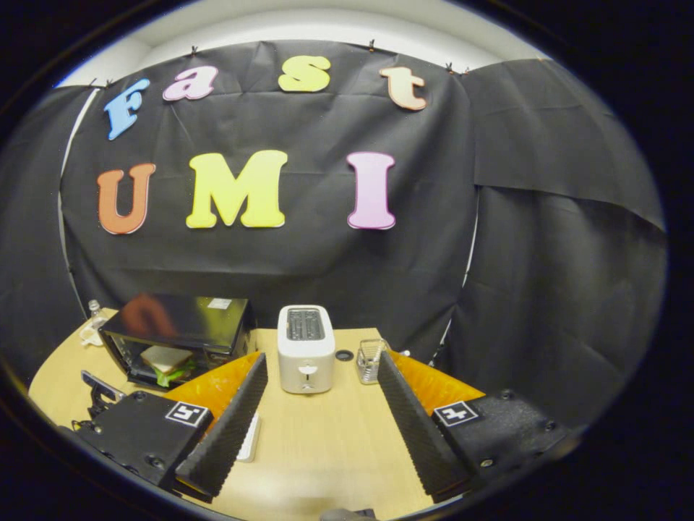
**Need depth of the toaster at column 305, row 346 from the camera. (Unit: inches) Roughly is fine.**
Roughly 16 in.

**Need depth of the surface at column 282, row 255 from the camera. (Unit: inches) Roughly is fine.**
Roughly 30 in.

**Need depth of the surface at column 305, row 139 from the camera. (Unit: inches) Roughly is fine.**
Roughly 28 in.

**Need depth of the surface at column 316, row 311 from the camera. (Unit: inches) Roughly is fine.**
Roughly 22 in.

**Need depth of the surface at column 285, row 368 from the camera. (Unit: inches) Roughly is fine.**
Roughly 16 in.

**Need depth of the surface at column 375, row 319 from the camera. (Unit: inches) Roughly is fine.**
Roughly 35 in.

